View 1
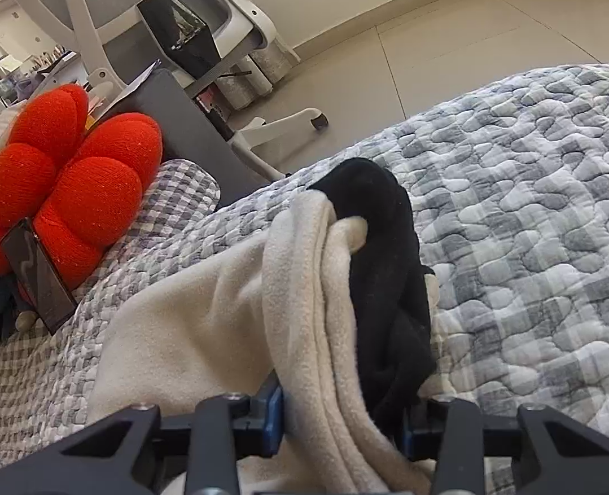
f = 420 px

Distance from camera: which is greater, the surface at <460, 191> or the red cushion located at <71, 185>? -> The red cushion located at <71, 185>
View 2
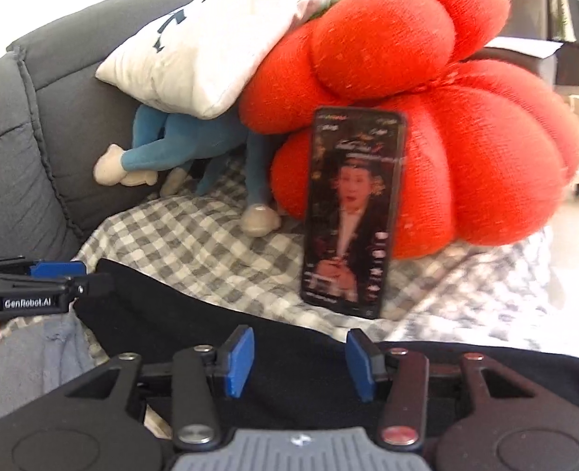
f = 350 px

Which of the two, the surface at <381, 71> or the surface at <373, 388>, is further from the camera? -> The surface at <381, 71>
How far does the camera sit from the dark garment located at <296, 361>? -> 24.3 centimetres
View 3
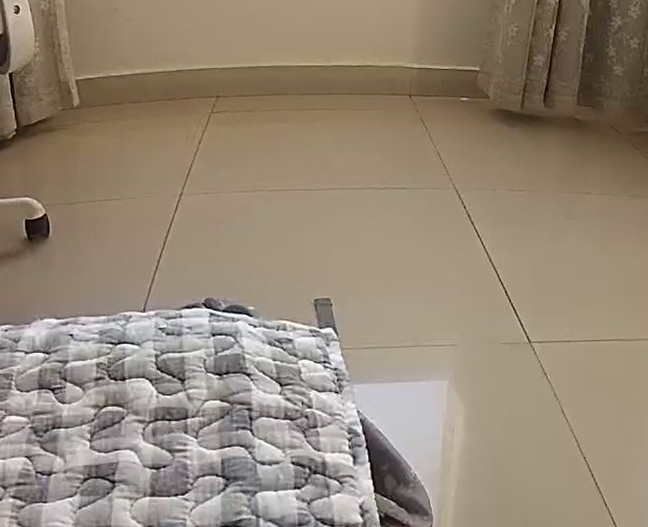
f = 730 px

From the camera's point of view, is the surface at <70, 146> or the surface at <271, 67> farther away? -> The surface at <271, 67>
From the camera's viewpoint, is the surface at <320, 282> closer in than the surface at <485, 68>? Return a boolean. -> True
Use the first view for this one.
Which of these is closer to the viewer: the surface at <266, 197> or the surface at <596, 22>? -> The surface at <266, 197>
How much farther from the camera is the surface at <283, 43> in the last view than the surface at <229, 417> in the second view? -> 197.6 centimetres
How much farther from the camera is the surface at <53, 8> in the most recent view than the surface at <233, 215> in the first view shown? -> 151.9 centimetres
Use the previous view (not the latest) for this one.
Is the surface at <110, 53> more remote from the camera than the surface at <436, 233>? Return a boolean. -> True
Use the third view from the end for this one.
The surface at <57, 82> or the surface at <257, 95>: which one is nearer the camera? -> The surface at <57, 82>
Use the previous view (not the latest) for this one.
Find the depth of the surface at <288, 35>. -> 31.5 centimetres
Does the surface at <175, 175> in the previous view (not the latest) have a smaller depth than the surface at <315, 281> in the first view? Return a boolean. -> False
